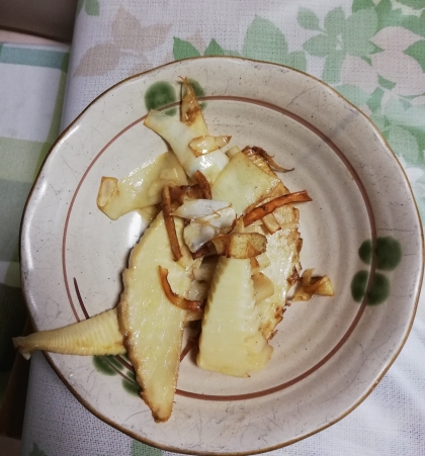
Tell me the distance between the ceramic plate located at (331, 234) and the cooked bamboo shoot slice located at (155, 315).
0.107 meters.
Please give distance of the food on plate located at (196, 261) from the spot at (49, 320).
0.081 meters.
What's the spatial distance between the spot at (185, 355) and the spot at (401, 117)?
0.182 meters.
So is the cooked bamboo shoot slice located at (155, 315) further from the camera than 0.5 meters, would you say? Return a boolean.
False
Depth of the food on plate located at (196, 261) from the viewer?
0.340 meters.
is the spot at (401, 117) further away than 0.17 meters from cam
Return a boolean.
True
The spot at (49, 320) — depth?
0.326 meters.
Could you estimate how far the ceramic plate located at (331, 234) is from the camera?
0.355 meters.
